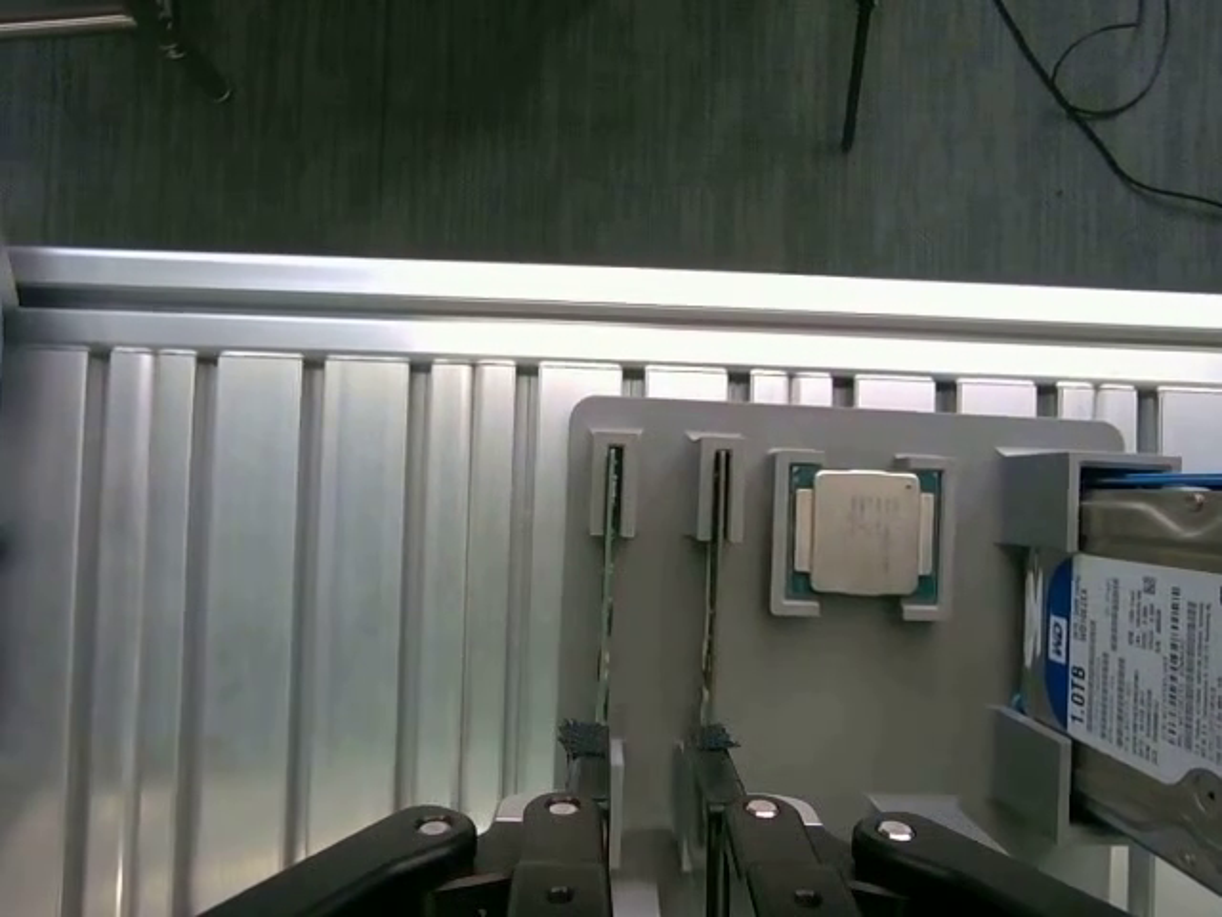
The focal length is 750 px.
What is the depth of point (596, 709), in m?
0.25
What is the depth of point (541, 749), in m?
0.28
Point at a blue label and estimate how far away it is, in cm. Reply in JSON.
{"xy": [1058, 606], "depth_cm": 25.0}
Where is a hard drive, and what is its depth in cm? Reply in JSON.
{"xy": [1121, 673], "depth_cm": 22.0}
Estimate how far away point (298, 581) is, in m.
0.28
